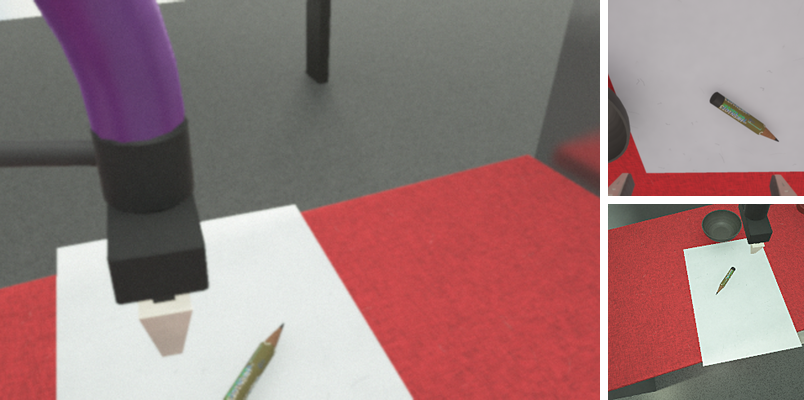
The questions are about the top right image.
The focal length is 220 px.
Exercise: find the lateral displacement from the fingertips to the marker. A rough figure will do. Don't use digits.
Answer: Right four centimetres
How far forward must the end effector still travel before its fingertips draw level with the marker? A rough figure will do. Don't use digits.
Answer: Twelve centimetres
